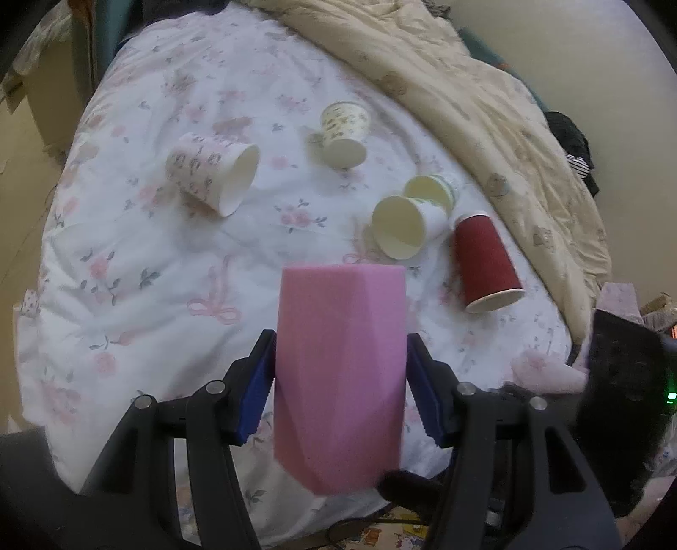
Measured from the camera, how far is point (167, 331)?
17.3 cm

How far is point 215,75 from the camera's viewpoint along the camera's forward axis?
0.928 feet

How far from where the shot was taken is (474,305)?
0.304 meters

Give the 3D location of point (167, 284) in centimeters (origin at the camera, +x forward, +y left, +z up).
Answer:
(18.7, 14.6, -1.1)

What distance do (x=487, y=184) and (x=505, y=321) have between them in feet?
0.861

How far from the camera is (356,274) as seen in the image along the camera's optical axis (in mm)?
90

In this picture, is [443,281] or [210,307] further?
[443,281]

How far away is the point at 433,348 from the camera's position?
0.276 m

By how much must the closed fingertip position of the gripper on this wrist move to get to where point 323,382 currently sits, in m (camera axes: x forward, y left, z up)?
(-0.045, 0.006, -0.004)

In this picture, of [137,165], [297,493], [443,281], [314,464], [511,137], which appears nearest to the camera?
[314,464]

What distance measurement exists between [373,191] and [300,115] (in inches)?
6.27

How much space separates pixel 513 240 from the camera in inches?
17.20

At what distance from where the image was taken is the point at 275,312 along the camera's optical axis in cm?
22.6

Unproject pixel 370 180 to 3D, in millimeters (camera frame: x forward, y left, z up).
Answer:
(340, -42, 125)

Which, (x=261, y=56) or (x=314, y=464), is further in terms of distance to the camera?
(x=261, y=56)

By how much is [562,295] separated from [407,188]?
0.432 metres

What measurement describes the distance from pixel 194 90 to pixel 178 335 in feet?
1.065

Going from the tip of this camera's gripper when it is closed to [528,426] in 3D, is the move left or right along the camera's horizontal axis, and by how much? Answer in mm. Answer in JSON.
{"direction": "right", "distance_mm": 58}

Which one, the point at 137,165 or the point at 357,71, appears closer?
the point at 137,165

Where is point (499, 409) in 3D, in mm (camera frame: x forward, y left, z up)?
(66, -53, -46)

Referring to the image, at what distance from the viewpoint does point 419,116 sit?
17.17 inches

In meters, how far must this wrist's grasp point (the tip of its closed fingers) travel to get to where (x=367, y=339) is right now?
0.046

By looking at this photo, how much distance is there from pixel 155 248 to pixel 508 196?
0.556 metres

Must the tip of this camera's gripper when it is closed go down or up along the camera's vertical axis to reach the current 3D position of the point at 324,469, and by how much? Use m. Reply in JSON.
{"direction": "down", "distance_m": 0.040}

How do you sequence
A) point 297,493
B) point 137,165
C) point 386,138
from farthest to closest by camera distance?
point 386,138 > point 137,165 > point 297,493

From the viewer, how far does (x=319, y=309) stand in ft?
0.299

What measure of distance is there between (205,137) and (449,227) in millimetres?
346
